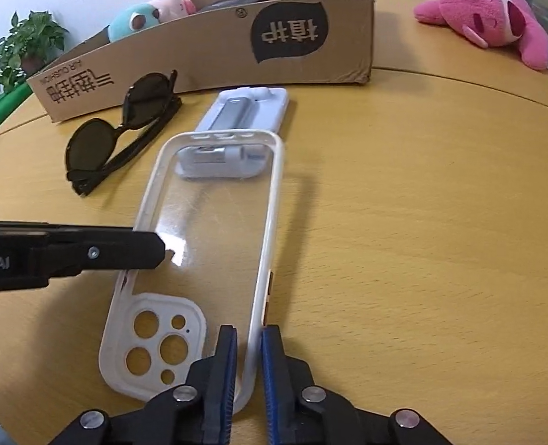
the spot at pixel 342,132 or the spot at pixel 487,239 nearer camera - The spot at pixel 487,239
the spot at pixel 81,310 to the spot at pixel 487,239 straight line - 0.238 metres
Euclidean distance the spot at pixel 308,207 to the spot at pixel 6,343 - 0.235 metres
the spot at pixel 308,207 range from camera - 0.171 metres
